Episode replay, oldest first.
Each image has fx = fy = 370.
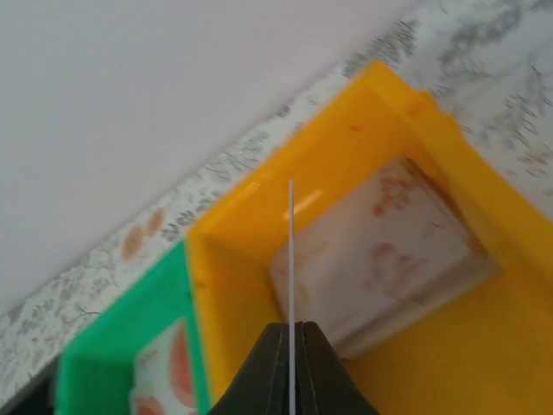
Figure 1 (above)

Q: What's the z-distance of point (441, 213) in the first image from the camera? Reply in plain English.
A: It's 0.147 metres away.
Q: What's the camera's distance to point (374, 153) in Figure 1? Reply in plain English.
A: Close to 0.168 metres.
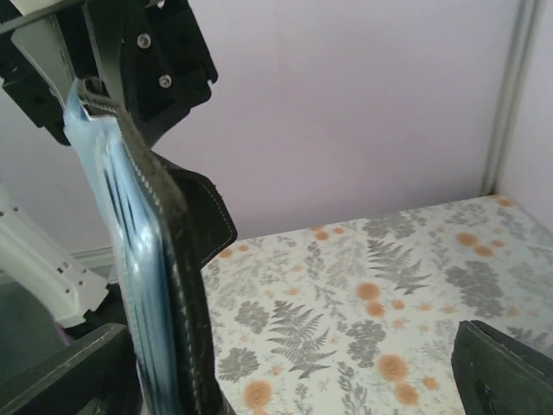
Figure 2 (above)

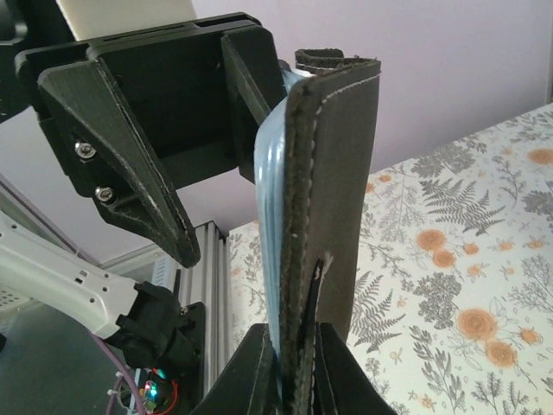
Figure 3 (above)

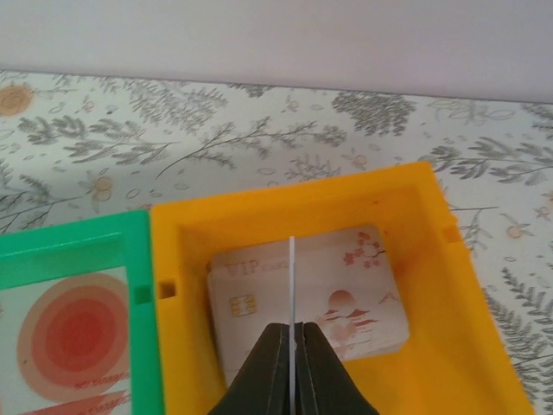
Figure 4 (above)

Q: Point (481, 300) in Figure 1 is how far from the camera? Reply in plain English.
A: 0.154 metres.
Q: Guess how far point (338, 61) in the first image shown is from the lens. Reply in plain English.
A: Depth: 0.284 metres.
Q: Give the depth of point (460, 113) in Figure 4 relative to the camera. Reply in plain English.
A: 0.264 metres or so.
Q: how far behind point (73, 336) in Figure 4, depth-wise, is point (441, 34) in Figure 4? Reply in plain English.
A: The gap is 0.064 metres.
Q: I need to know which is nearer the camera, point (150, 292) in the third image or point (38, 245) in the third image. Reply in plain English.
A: It looks like point (38, 245) in the third image is nearer.
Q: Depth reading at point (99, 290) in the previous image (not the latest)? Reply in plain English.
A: The camera is 0.429 metres from point (99, 290) in the previous image (not the latest).
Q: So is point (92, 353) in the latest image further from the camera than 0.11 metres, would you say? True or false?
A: true
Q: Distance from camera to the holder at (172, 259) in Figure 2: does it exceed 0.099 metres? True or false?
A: false
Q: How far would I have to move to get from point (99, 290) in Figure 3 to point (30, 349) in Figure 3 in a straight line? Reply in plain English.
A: approx 0.417 metres
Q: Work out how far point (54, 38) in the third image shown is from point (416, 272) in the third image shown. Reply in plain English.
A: That's roughly 0.479 metres.
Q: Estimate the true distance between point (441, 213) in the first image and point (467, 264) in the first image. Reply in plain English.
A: ~0.022 metres
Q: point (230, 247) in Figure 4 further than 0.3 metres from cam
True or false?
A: false
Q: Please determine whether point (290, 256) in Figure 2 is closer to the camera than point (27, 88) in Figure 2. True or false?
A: false
